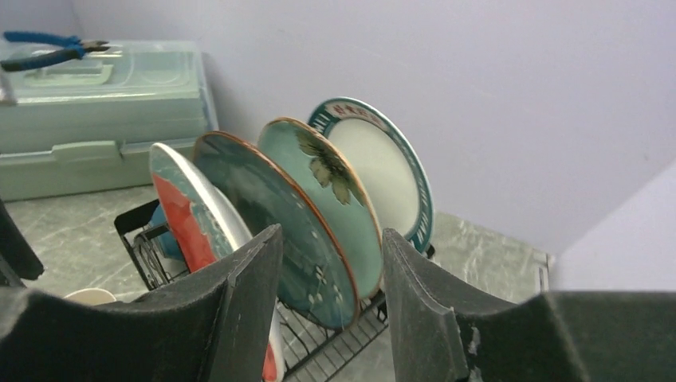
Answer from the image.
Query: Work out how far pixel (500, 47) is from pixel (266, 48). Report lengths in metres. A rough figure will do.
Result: approximately 0.42 m
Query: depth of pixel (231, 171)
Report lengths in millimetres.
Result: approximately 294 mm
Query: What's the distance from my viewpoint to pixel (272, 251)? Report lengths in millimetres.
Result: approximately 124 mm
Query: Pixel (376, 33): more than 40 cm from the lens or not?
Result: yes
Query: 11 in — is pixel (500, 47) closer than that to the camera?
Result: no
